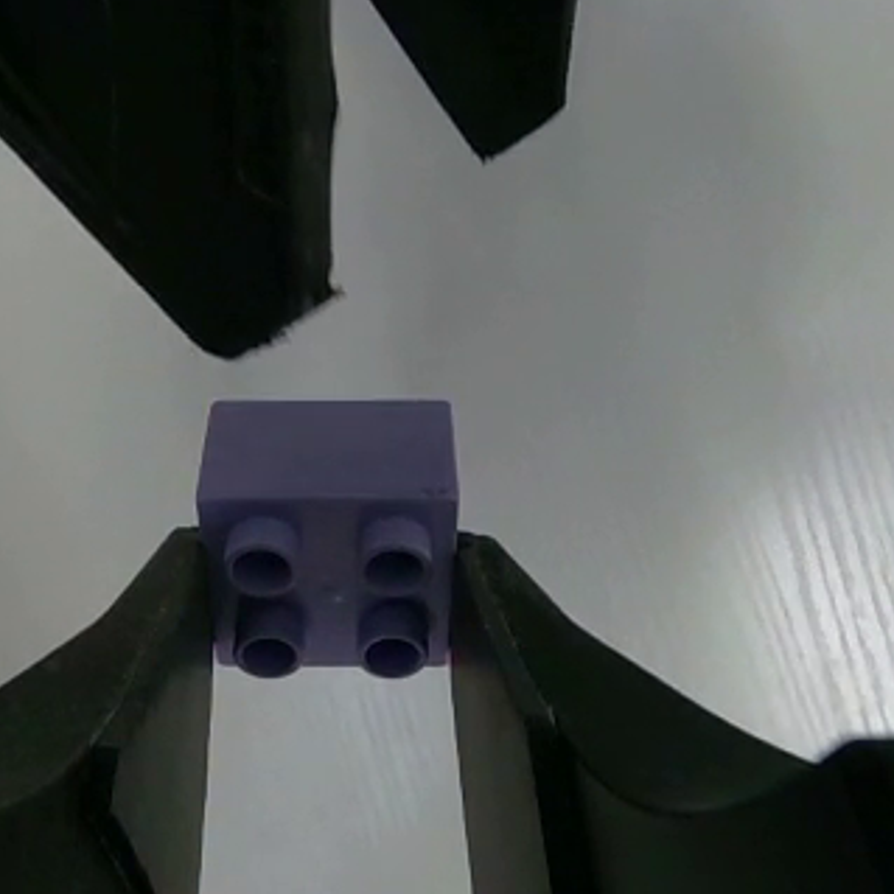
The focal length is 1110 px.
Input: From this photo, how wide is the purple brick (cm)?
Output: 3.0
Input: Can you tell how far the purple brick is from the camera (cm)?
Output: 12.9
